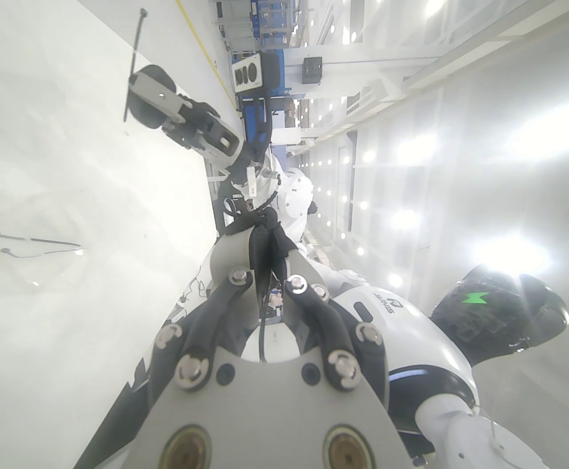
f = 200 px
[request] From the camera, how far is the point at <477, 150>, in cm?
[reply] 330.8cm
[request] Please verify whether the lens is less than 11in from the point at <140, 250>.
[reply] no
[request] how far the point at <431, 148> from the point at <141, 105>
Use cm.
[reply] 517.9cm
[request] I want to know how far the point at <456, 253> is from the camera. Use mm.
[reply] 3689mm
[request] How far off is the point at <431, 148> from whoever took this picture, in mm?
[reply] 3921mm
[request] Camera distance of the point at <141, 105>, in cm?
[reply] 20.4cm
